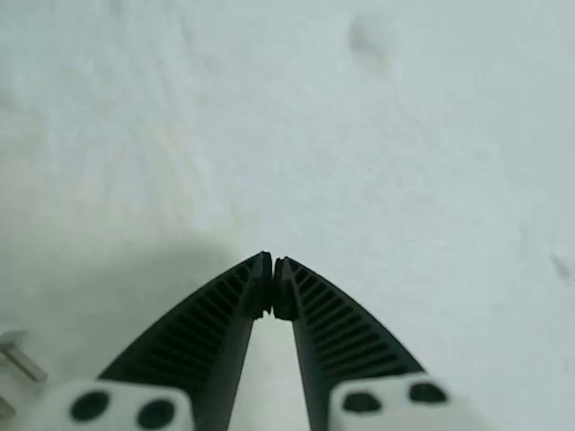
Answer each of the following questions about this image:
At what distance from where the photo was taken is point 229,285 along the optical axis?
4.46 inches

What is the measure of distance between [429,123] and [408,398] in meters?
0.120

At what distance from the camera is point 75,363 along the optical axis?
0.135 metres

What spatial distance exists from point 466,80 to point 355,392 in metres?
0.144

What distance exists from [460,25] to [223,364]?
0.163 m

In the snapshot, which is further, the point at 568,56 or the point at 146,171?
the point at 568,56

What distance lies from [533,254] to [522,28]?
100mm

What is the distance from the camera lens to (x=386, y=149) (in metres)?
0.161

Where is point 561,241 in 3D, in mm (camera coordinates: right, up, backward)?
(123, -13, -180)

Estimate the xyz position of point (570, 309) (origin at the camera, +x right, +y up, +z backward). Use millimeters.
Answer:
(127, -43, -180)

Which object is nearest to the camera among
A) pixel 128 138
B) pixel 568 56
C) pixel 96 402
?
pixel 96 402

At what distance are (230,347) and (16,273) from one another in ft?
0.270

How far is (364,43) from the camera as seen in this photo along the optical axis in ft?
0.530

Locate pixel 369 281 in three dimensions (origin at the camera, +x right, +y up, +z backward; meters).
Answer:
(0.033, -0.027, -0.157)

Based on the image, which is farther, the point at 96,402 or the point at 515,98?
the point at 515,98

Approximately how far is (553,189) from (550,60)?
0.193ft

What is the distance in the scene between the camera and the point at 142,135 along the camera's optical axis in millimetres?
142

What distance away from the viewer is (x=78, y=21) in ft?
0.457

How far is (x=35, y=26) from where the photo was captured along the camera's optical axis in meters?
0.138

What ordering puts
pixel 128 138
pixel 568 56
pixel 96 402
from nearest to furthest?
pixel 96 402 < pixel 128 138 < pixel 568 56

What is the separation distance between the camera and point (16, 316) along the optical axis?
13.0 cm

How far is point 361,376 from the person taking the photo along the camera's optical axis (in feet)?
0.276
